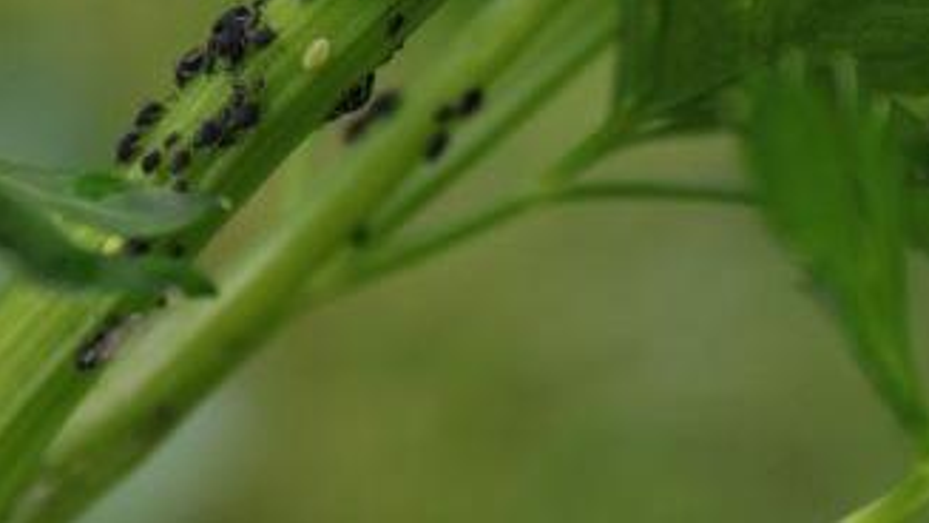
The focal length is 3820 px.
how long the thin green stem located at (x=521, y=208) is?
2.8 cm
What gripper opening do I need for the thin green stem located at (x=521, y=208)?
0.1 cm
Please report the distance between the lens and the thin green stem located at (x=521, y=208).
24.7 cm
